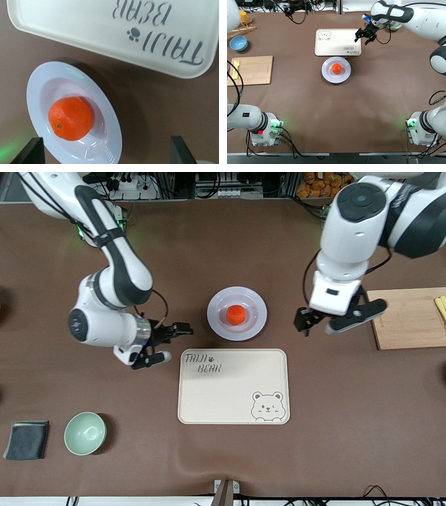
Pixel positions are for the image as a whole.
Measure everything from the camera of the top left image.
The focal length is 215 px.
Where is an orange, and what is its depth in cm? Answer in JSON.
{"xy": [71, 117], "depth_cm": 33.9}
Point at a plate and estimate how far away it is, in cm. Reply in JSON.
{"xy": [109, 149], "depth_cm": 34.5}
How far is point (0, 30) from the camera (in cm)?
46.3
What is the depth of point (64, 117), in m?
0.339
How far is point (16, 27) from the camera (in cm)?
40.5
